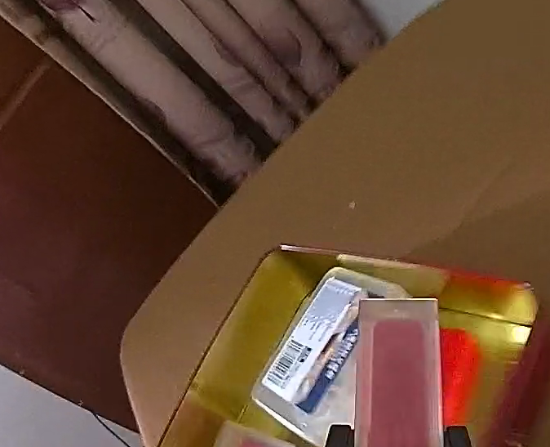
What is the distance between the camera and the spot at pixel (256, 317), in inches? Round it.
Roughly 11 in.
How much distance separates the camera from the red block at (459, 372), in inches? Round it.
Roughly 8 in from the viewpoint.
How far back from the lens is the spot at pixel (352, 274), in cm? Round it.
I'd say 25 cm.
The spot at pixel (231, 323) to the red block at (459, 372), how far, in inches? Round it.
I get 5 in.
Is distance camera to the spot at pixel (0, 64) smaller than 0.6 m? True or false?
false
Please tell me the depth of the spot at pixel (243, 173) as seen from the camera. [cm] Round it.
It's roughly 87 cm from the lens.
